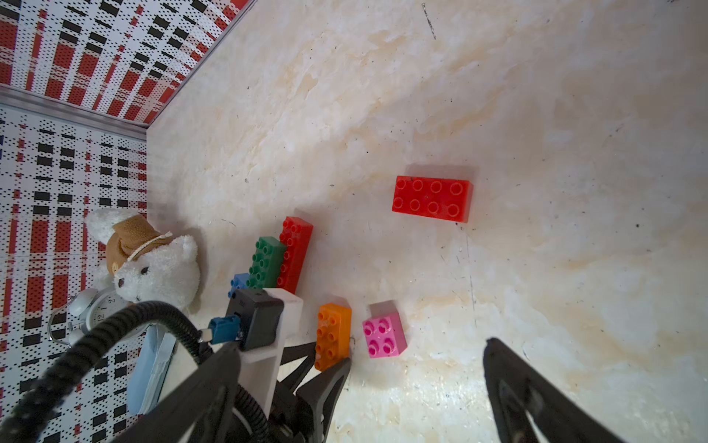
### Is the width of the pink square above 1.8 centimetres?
yes

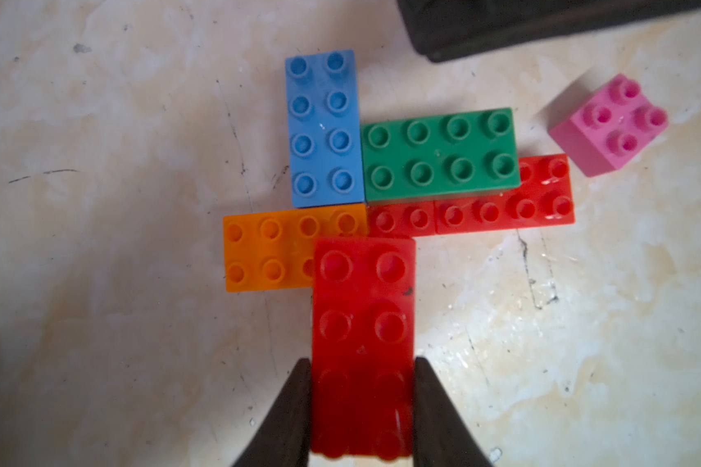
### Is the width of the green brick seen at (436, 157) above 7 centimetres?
no

